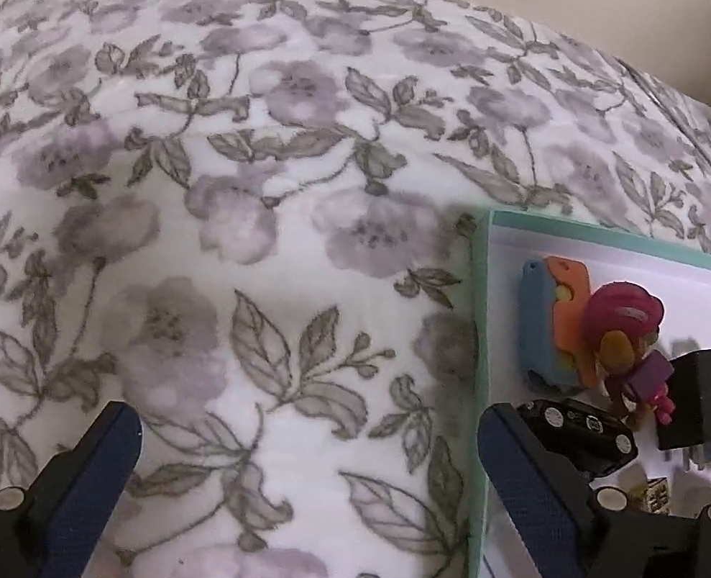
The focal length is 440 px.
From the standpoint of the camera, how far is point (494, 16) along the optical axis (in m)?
0.36

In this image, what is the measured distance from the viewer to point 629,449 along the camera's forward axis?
0.551 feet

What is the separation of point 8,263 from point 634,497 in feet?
1.24

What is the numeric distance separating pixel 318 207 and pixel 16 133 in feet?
0.78

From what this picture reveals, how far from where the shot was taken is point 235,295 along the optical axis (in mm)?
213

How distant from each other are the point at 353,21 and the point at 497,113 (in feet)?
0.47

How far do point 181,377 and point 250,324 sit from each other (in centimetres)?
4.2

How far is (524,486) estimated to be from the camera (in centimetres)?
9.1

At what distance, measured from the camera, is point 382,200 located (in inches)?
9.71

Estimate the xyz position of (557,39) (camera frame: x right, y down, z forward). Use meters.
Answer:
(0.211, -0.247, 0.362)

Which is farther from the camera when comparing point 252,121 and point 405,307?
point 252,121

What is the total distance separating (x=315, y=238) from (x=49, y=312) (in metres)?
0.15

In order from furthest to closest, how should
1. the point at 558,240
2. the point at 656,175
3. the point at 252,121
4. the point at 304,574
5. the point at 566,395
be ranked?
the point at 656,175 → the point at 252,121 → the point at 558,240 → the point at 566,395 → the point at 304,574

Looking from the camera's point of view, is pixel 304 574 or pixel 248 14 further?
pixel 248 14

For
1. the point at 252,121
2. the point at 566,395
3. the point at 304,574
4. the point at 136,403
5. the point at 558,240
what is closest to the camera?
the point at 304,574

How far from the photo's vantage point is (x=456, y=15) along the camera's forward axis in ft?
1.14

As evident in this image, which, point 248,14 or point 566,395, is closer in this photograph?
point 566,395

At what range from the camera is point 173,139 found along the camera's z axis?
246 millimetres

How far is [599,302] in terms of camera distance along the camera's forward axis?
182 millimetres

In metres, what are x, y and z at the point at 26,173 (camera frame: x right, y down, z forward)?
(-0.211, -0.076, 0.221)

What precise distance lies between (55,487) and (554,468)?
0.346 ft

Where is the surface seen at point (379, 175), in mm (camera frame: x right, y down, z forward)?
(15, -64, 245)

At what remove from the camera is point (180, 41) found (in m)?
0.29
